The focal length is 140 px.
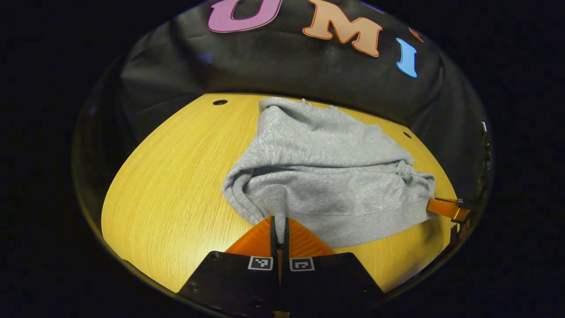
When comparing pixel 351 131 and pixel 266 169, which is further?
pixel 351 131

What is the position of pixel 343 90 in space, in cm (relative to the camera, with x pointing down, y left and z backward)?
(-32.9, -24.6, -46.6)

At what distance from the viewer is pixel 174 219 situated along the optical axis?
0.140m

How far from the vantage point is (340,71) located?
1.315 ft

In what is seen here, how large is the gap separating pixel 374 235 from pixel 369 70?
622 millimetres

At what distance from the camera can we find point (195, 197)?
0.174 metres

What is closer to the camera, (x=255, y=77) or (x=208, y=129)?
(x=208, y=129)

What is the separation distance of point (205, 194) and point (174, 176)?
78 mm

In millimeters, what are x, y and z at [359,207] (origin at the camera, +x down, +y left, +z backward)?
(77, -115, -178)

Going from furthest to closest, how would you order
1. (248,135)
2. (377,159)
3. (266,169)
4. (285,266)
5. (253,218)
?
(248,135), (377,159), (266,169), (253,218), (285,266)

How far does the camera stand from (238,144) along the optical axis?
0.889 feet

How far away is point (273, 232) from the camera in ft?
0.349

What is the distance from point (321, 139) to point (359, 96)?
41.4 centimetres

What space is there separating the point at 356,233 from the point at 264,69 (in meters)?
0.585

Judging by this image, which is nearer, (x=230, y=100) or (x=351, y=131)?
(x=351, y=131)

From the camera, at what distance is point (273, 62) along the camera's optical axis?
1.277 ft

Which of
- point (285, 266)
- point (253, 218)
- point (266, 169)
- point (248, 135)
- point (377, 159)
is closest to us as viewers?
point (285, 266)

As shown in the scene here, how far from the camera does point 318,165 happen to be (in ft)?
0.714

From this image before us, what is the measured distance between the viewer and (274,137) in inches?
8.60

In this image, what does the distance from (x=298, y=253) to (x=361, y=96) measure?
0.639 metres

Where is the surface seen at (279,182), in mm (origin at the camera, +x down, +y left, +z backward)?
(31, 4, -190)

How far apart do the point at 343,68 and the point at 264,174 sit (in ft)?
1.757

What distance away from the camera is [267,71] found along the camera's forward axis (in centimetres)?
42.1
